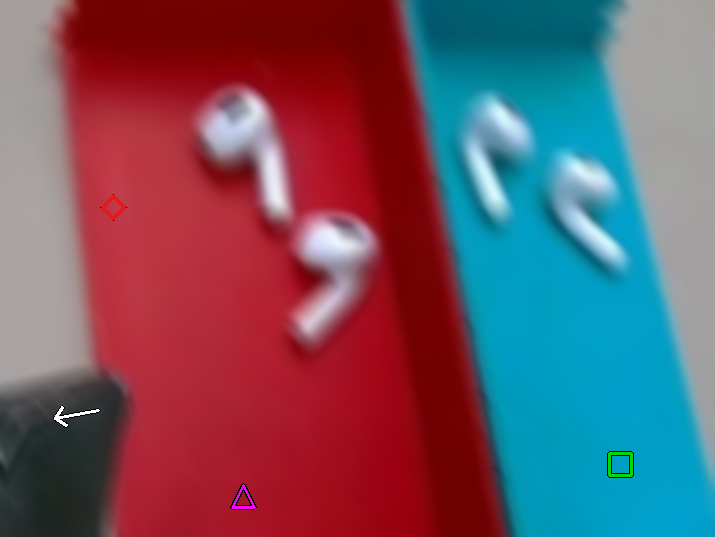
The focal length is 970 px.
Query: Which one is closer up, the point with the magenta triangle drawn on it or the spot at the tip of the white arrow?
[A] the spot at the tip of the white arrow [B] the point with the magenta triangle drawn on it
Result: [A] the spot at the tip of the white arrow
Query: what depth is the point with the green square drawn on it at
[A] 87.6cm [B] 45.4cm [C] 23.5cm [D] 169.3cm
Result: [C] 23.5cm
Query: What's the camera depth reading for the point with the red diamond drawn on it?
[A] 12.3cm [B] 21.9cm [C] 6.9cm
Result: [B] 21.9cm
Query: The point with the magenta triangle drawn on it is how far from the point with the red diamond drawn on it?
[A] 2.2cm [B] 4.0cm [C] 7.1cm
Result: [C] 7.1cm
